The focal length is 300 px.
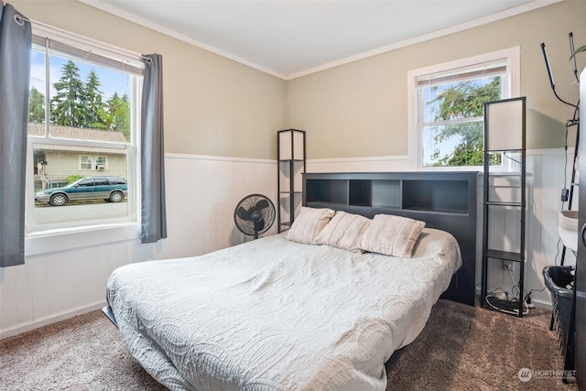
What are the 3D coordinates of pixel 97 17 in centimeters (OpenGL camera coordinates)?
(-155, 141, -235)

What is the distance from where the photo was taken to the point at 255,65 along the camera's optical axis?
363 cm

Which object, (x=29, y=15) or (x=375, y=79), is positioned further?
(x=375, y=79)

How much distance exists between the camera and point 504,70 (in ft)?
8.54

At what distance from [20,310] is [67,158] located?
1124 millimetres

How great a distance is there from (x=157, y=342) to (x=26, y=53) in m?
2.07

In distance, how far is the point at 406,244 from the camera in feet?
7.59

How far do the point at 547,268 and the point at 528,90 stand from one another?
1.44 m

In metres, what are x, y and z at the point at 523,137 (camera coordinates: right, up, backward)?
(1.71, 0.43, -2.21)

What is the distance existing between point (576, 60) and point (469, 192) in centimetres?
123

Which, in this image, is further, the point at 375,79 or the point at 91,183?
the point at 375,79

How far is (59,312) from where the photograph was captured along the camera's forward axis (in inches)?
88.8

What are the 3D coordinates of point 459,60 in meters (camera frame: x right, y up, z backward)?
(1.54, 1.25, -2.75)

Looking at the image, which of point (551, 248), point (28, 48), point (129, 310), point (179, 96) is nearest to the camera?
point (129, 310)

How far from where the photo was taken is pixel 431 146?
300cm

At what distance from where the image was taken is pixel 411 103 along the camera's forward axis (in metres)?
3.03

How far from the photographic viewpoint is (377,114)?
129 inches

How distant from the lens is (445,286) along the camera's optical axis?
2.00 meters

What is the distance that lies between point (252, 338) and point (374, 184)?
2.50 meters

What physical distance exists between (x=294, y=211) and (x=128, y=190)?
78.8 inches

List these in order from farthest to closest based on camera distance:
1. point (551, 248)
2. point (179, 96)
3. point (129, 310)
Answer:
point (179, 96) > point (551, 248) > point (129, 310)

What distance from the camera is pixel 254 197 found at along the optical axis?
3.04 metres

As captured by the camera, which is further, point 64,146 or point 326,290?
point 64,146
